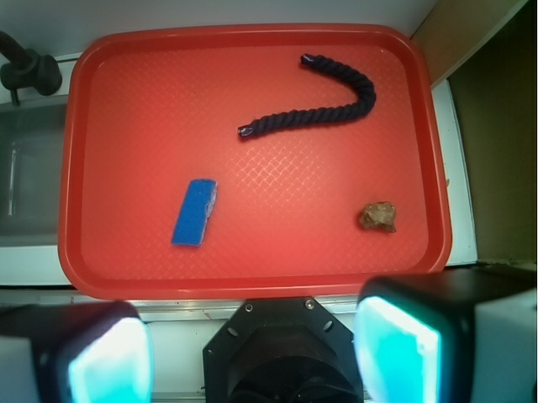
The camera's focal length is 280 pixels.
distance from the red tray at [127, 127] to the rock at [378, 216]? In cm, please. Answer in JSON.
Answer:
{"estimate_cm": 27.9}
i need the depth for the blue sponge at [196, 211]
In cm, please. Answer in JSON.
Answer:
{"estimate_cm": 27.3}
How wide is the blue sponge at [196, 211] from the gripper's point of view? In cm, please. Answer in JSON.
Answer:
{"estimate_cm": 2.9}
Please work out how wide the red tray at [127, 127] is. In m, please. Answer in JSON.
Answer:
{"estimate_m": 0.401}
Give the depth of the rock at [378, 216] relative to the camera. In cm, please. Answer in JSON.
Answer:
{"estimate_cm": 26.5}
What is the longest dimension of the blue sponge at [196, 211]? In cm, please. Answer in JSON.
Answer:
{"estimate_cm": 6.9}
